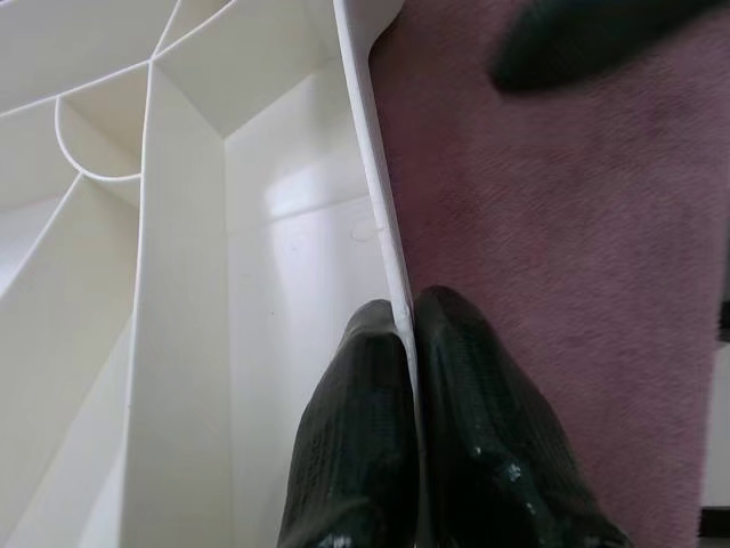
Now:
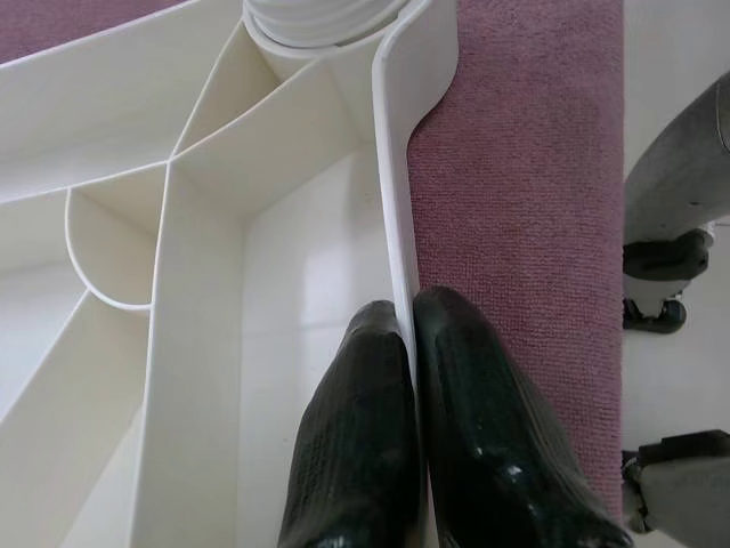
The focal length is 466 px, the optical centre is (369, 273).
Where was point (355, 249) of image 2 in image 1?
hidden
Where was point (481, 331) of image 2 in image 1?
on the gripper
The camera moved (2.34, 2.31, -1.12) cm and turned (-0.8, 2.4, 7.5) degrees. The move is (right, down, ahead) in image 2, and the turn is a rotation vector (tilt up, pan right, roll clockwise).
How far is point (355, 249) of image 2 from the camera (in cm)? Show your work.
Same point in image 1: hidden, so can't triangulate
Depth ~ 13.9 cm
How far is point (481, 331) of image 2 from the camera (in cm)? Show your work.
Same point in image 1: it moves with the camera, so can't triangulate
Depth ~ 7.0 cm
